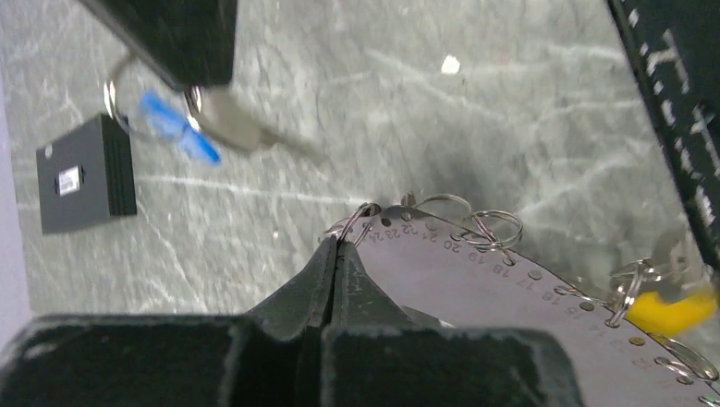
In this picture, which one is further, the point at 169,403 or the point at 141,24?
the point at 141,24

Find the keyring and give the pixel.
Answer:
(494, 245)

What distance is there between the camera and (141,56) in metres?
0.071

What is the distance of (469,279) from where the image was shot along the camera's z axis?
0.625ft

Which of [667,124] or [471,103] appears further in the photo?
[471,103]

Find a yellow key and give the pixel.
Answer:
[673, 311]

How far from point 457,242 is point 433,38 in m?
0.112

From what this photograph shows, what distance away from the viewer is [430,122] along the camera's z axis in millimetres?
219

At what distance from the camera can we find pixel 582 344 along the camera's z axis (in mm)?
176

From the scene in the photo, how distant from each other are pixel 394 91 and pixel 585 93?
0.098 meters

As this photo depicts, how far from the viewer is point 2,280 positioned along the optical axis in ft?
1.726

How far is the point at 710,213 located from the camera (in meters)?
0.157

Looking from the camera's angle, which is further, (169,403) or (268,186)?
(268,186)

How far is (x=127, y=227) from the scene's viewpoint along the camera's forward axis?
395 mm

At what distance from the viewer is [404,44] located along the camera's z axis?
0.743ft

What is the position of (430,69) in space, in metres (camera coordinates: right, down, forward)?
(0.039, -0.074, 0.219)

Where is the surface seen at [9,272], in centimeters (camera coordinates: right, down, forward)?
(-47.7, 9.4, 53.4)

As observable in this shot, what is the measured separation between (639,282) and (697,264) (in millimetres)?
21

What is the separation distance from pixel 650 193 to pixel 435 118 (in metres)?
0.104
